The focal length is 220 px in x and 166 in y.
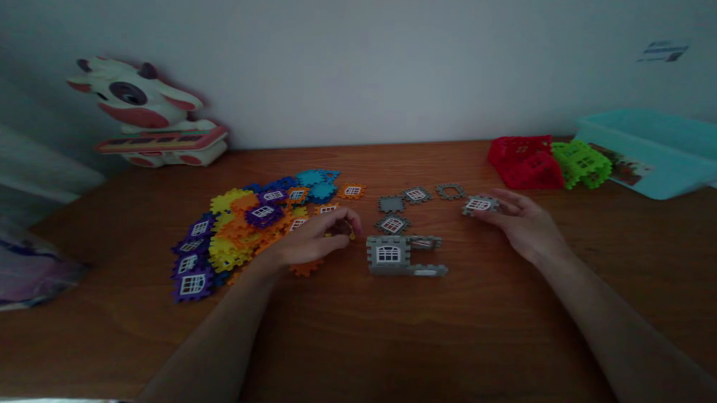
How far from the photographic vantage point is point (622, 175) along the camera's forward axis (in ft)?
1.23

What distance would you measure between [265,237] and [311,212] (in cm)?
9.3

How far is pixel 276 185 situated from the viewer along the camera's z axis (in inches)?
20.18

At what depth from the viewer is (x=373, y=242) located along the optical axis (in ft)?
0.92

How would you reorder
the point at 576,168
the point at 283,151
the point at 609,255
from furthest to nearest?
1. the point at 283,151
2. the point at 576,168
3. the point at 609,255

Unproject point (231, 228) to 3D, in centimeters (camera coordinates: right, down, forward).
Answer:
(-21.4, 5.8, 40.9)

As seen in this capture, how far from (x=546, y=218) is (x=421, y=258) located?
0.607 ft

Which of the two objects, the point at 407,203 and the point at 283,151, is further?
the point at 283,151

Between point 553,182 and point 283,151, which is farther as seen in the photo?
point 283,151

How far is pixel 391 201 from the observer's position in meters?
0.44

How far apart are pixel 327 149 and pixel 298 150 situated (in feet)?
0.28

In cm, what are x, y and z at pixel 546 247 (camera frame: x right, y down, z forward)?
(22.0, 7.0, 25.2)

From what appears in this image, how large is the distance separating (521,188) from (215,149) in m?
0.74

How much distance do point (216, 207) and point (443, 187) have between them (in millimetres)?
458

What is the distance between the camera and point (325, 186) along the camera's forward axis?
488mm

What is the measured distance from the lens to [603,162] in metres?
0.33

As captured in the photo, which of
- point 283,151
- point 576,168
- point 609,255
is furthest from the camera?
point 283,151

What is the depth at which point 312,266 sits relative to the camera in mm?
363

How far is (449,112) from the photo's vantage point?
81.6 centimetres

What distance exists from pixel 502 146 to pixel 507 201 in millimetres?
209

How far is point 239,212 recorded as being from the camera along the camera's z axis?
0.43m

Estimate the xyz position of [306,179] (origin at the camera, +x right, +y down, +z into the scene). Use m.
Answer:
(-0.119, -0.069, 0.516)
